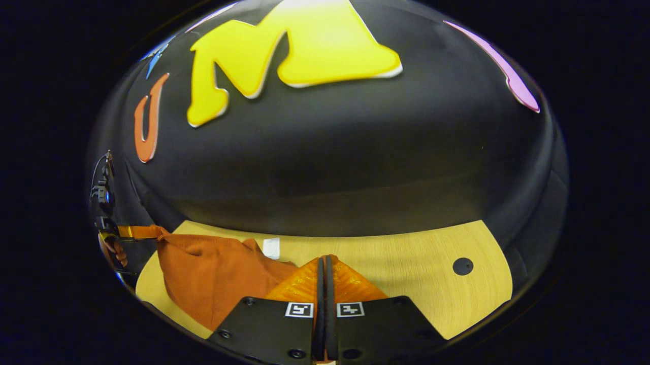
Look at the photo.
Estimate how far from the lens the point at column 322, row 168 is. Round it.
~9 in
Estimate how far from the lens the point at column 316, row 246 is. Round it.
~14 in
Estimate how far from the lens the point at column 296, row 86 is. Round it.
~7 in
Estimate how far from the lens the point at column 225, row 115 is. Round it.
~8 in
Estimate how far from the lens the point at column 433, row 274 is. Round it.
~9 in
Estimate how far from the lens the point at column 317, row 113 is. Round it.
~7 in
